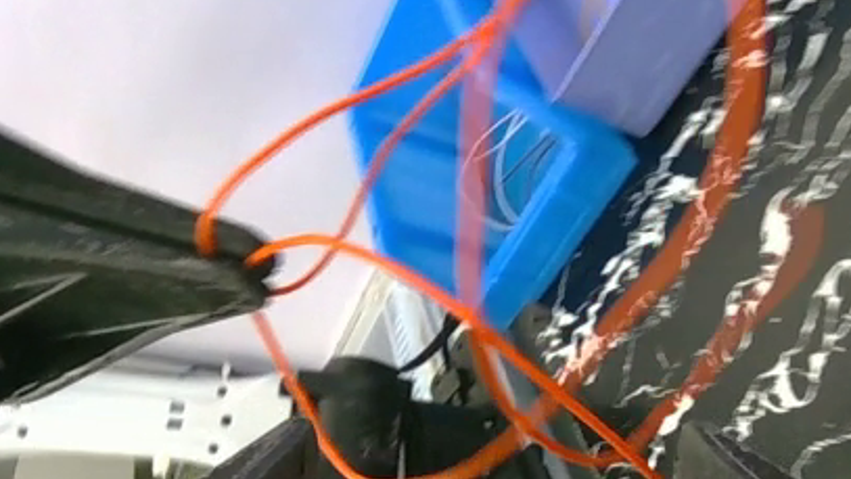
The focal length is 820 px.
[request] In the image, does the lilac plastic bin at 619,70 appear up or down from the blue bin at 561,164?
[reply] up
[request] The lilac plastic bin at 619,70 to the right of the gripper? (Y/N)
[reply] Y
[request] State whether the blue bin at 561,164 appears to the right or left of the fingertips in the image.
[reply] right
